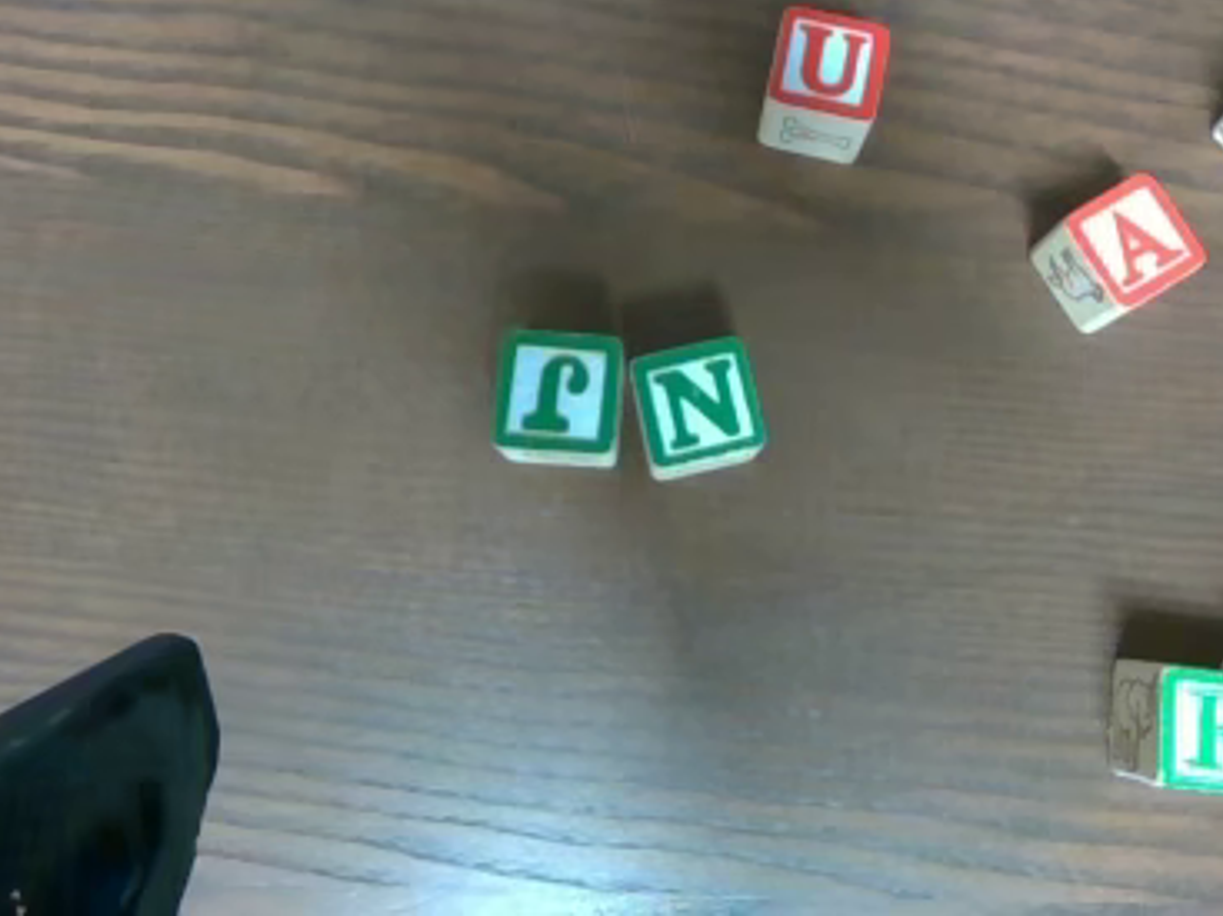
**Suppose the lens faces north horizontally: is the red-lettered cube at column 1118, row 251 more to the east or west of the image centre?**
East

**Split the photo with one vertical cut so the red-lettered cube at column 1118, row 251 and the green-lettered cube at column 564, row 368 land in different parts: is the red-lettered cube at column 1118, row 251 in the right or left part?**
Right

